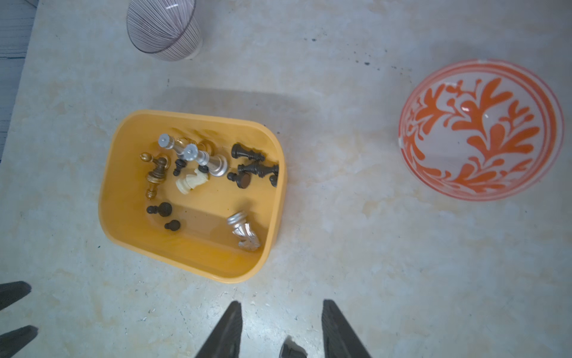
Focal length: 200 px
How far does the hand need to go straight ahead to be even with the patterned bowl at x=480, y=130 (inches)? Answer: roughly 5.7 in
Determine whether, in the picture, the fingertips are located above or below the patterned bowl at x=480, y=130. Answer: below
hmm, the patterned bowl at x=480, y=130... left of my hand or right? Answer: right
